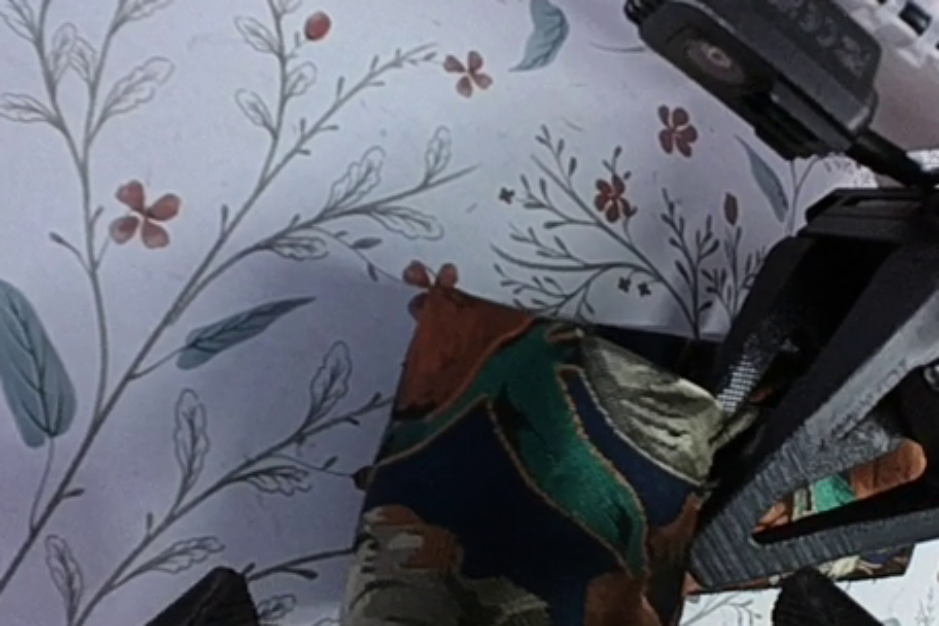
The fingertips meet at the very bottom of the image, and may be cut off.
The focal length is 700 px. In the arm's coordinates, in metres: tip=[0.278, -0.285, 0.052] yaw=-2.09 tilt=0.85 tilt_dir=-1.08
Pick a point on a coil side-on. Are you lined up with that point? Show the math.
Coil side-on: pixel (519, 517)
Where the gripper would land if lowered vertically: (515, 613)
Offset right in the picture ≈ 0.001 m
Offset up in the picture ≈ 0.014 m
Picture right, in the arm's axes = (cos(yaw), sin(yaw)) = (cos(-2.09), sin(-2.09)) = (-0.496, -0.868)
Picture up, in the arm's axes = (-sin(yaw), cos(yaw)) = (0.868, -0.496)
Move = offset right · picture right + offset up · picture up = 0.001 · (-0.496, -0.868) + 0.014 · (0.868, -0.496) = (0.012, -0.008) m
Goal = tip + move = (0.278, -0.285) + (0.012, -0.008) = (0.290, -0.293) m
Distance to move = √(0.012² + (-0.008)²) = 0.014 m
Lined up (within 0.02 m)? 0.014 < 0.02, so yes
